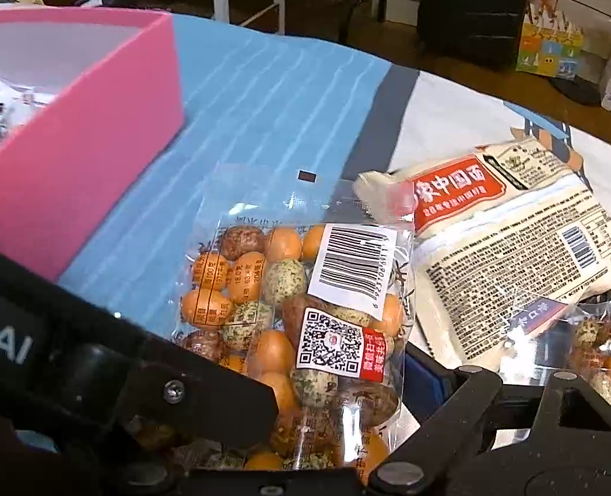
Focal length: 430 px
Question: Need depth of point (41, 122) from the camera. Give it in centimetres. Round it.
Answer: It's roughly 20 centimetres from the lens.

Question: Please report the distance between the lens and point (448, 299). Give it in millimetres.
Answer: Its depth is about 233 millimetres.

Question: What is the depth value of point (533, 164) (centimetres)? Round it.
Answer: The camera is 27 centimetres from point (533, 164).

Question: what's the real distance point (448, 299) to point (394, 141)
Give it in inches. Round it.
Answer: Around 7 inches, point to point.

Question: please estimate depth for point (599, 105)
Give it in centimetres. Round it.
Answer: It's 129 centimetres away.

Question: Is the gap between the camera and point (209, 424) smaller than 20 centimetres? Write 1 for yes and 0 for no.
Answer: 1

